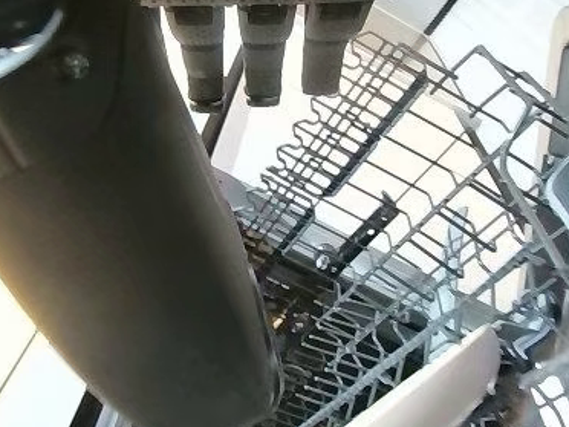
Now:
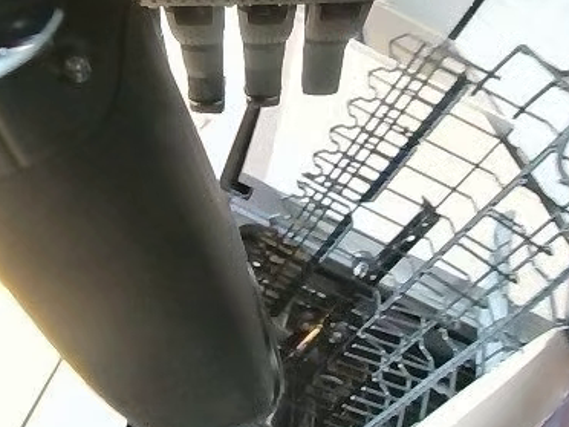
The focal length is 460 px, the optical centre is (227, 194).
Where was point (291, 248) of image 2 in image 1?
[254, 241]
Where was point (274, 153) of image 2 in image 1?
[241, 148]
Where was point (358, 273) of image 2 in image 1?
[320, 265]
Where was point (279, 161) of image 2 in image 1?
[244, 155]
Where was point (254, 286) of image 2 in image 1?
on the gripper
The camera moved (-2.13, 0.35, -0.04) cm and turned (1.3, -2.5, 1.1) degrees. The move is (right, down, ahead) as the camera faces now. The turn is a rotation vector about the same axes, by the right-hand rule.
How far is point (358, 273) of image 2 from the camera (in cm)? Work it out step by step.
Same point in image 1: (320, 265)
Lens distortion: small
Corrected for the turn = (320, 265) rotated by (-1.3, 2.5, -1.1) degrees = (343, 274)
Parallax in x = 343 − 358 = -15 px
Pixels from centre = 343 − 227 = 116 px
Depth = (focal length × move right − pixels from centre × move ahead) ÷ parallax = (460 × (-2.13) − 116 × (-0.04)) ÷ (-15) = (-979.8 − (-4.64)) ÷ (-15) = -975.16 ÷ (-15) = 65.0 cm
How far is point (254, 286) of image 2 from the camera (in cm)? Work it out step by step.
Same point in image 1: it moves with the camera, so can't triangulate
Depth by eye ≈ 8.3 cm
